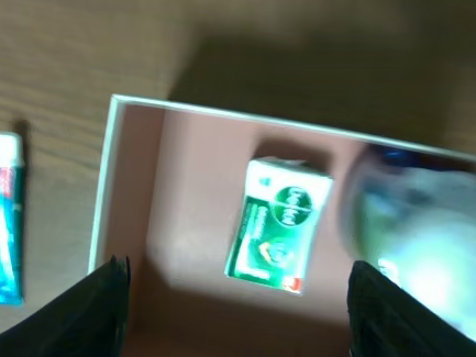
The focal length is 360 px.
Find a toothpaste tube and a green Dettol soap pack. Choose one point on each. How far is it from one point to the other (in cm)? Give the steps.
Toothpaste tube: at (0, 290), depth: about 28.9 cm
Green Dettol soap pack: at (288, 188), depth: about 23.8 cm
Difference across the image: about 24.4 cm
Depth difference = 28.9 - 23.8 = 5.1 cm
Total distance = sqrt(difference across the image^2 + depth difference^2) = sqrt(24.4^2 + 5.1^2) = 24.9 cm
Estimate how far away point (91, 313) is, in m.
0.074
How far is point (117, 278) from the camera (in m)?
0.088
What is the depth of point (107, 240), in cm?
20.6
